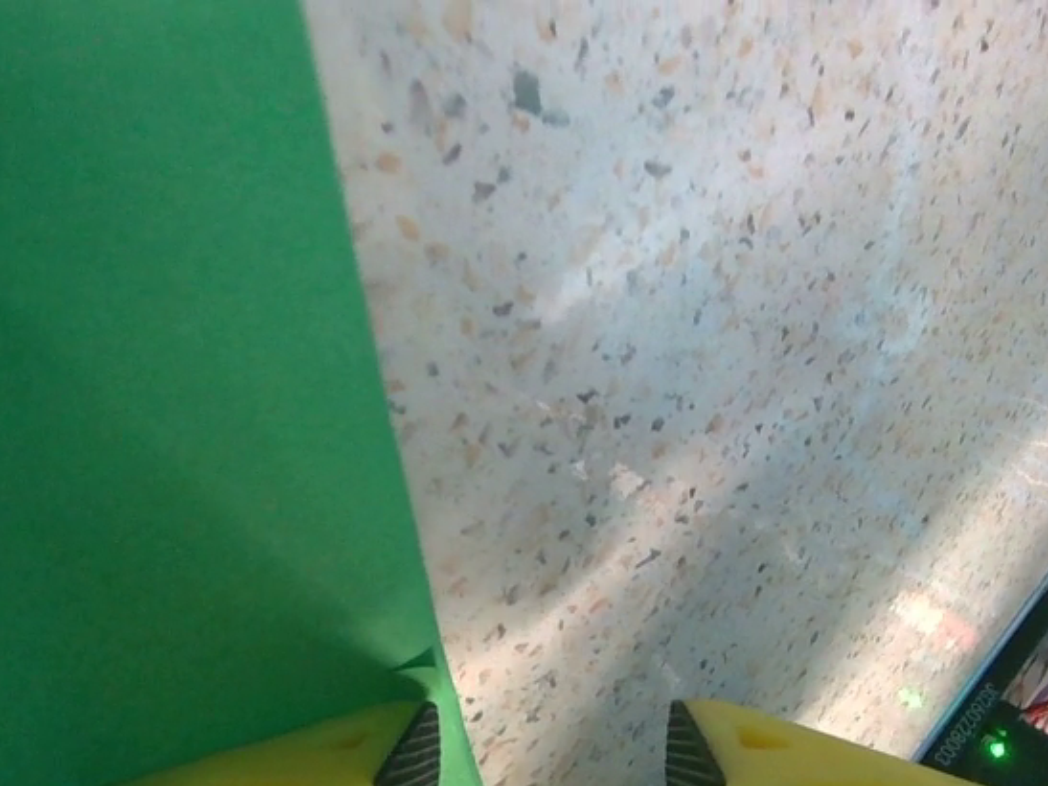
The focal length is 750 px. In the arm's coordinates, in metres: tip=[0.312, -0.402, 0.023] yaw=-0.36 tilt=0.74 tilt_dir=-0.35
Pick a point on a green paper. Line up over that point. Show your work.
Green paper: pixel (135, 384)
Spot straight below the gripper: (494, 688)
Offset right in the image ≈ -0.034 m
Offset up in the image ≈ 0.053 m
Image right, in the arm's axes = (cos(yaw), sin(yaw)) = (cos(-0.36), sin(-0.36)) = (0.936, -0.352)
Image up, in the arm's axes = (-sin(yaw), cos(yaw)) = (0.352, 0.936)
Move = offset right * image right + offset up * image up = -0.034 * (0.936, -0.352) + 0.053 * (0.352, 0.936) = (-0.013, 0.062) m
Goal = tip + move = (0.312, -0.402) + (-0.013, 0.062) = (0.299, -0.340) m
Length of the move = sqrt((-0.013)^2 + 0.062^2) = 0.063 m
Lined up before moving (within 0.02 m)? 0.063 >= 0.02, so no
